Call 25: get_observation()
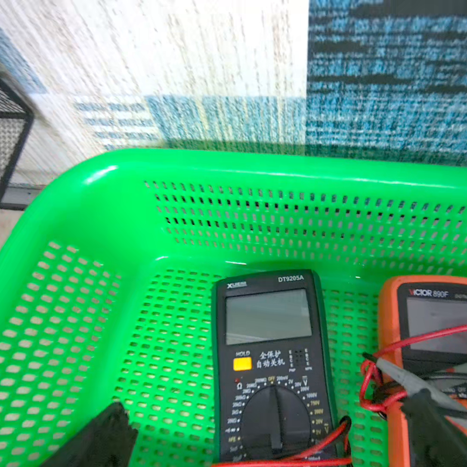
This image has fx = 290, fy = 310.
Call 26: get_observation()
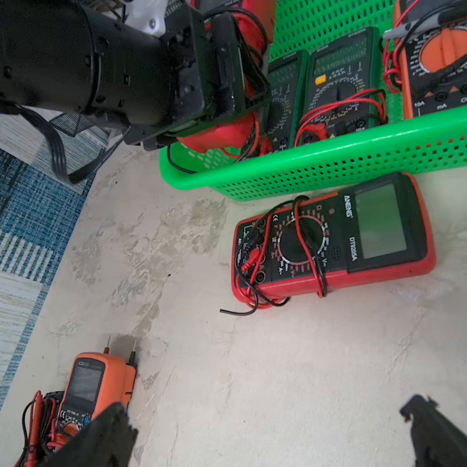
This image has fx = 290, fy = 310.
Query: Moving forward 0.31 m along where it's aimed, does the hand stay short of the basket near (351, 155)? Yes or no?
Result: no
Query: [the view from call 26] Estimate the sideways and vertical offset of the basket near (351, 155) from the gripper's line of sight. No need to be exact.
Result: right: 0.06 m, up: 0.05 m
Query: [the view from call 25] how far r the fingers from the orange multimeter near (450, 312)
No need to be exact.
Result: 0.16 m
